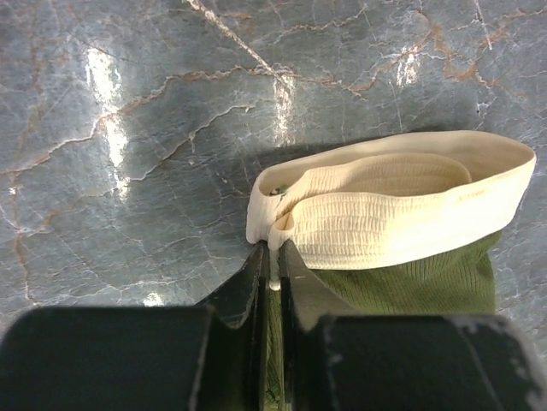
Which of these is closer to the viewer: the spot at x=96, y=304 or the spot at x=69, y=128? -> the spot at x=69, y=128
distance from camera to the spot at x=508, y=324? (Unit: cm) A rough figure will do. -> about 3 centimeters
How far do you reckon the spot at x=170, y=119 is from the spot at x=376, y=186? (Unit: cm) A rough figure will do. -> about 9 centimeters
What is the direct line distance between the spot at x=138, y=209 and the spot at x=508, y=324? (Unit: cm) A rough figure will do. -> about 12 centimeters
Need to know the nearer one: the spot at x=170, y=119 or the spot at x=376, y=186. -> the spot at x=170, y=119
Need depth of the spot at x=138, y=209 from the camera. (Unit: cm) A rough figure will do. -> about 13 centimeters
